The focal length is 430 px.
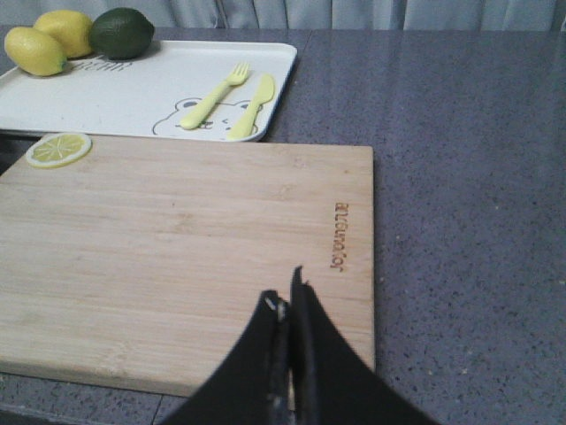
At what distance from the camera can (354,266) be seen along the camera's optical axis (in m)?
0.288

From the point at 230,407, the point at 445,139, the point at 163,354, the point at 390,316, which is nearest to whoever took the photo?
the point at 230,407

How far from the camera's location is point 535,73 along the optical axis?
1.773 ft

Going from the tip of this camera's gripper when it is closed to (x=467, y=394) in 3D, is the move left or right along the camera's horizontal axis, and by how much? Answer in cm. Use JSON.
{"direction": "right", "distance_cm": 9.8}

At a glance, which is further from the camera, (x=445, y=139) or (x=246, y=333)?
(x=445, y=139)

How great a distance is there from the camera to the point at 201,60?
62.3cm

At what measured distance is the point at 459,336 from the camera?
26.3 cm

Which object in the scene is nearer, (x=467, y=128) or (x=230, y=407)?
(x=230, y=407)

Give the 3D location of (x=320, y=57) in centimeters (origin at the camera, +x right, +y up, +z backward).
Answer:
(5.8, 20.7, -62.3)

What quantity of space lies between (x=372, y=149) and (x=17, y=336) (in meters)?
0.304

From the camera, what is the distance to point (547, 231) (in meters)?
0.328

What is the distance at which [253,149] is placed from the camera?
1.335ft

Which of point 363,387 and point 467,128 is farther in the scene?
point 467,128

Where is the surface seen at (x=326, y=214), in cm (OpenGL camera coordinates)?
(3.5, -0.9, -33.0)

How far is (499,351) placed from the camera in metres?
0.254

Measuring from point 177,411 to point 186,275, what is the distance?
23.0 cm

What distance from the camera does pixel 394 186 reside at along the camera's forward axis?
0.380m

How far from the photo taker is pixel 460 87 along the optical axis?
523 mm

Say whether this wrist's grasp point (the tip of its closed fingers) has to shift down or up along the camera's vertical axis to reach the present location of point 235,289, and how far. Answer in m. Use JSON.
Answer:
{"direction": "down", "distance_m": 0.024}

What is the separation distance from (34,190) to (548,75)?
1.903ft

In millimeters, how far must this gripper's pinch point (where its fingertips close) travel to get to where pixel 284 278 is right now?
168

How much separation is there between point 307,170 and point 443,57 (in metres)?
0.342

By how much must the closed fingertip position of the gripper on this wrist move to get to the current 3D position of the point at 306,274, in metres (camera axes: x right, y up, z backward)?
(0.014, -0.015, -0.169)

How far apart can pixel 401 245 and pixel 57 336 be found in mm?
235

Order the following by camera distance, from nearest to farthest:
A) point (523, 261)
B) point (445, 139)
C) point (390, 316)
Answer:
point (390, 316) < point (523, 261) < point (445, 139)

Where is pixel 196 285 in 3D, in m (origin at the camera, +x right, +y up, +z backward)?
(-0.054, -0.054, -0.283)

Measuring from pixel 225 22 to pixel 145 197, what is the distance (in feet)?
1.600
